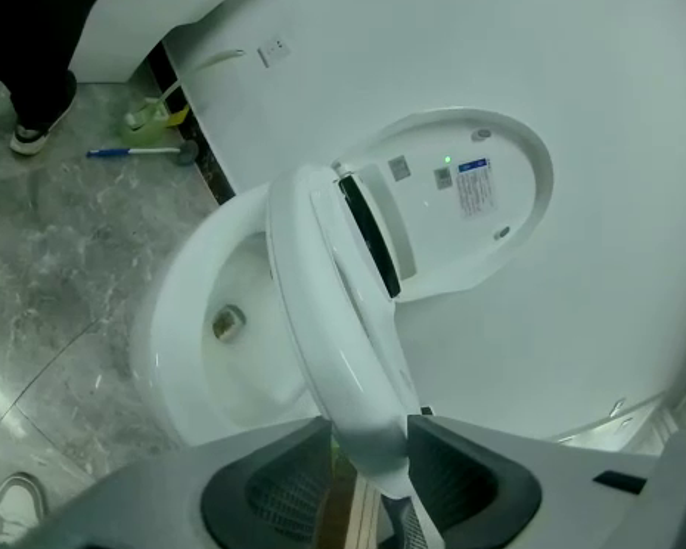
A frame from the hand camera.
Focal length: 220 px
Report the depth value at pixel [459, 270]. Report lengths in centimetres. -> 54.7cm
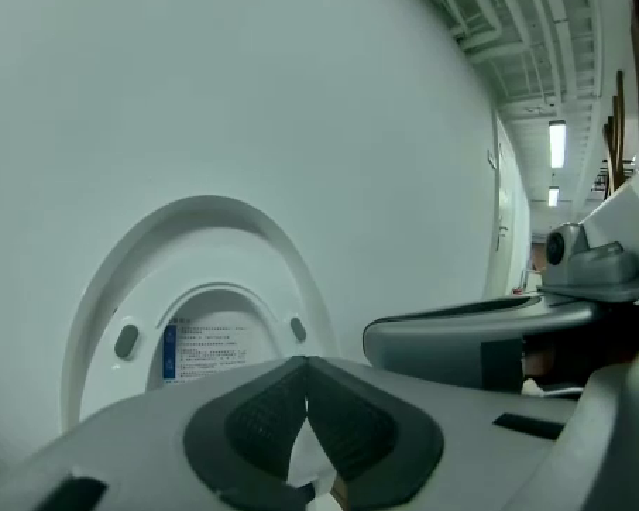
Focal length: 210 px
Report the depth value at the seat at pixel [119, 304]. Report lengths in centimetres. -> 20.0cm
